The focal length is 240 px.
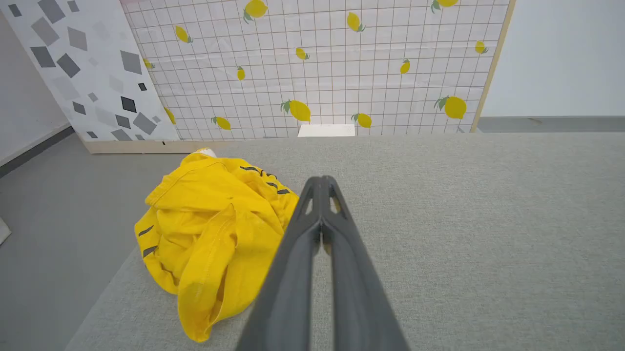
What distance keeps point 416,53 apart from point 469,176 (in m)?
0.630

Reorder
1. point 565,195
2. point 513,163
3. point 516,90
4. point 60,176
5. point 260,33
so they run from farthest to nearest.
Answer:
point 60,176 → point 516,90 → point 260,33 → point 513,163 → point 565,195

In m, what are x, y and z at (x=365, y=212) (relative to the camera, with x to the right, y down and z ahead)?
(0.067, 0.055, 0.293)

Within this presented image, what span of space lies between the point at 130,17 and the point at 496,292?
118.7 cm

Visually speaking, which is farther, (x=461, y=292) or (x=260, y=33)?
(x=260, y=33)

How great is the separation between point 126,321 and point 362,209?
0.899 ft

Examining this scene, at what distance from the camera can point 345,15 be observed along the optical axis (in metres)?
0.757

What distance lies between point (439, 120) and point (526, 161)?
2.082 ft

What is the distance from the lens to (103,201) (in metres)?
0.958

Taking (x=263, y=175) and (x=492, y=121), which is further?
(x=492, y=121)

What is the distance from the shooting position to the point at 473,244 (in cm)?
24.3

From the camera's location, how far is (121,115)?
3.472 ft

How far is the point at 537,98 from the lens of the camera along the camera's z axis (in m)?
1.015

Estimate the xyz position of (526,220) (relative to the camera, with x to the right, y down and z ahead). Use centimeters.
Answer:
(24.2, 6.0, 25.8)

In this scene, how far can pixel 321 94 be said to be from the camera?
91.8 cm

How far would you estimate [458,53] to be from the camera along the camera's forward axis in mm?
781

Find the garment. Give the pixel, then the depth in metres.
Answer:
(210, 229), 0.214 metres

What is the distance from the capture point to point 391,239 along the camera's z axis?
0.258 m
